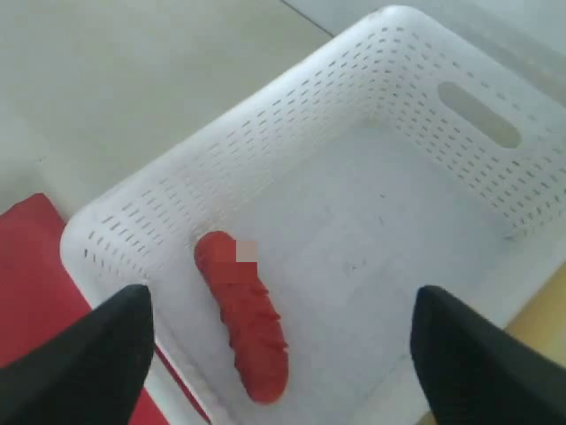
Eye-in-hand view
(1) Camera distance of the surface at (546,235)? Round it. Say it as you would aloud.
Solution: nine inches
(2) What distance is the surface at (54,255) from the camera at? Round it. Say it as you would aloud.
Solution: ten inches
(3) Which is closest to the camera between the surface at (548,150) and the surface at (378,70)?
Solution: the surface at (548,150)
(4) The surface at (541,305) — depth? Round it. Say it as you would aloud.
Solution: ten inches
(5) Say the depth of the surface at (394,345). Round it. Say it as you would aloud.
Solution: nine inches
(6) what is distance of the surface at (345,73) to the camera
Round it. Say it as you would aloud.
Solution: ten inches
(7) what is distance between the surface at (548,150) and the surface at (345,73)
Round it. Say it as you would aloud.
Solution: four inches
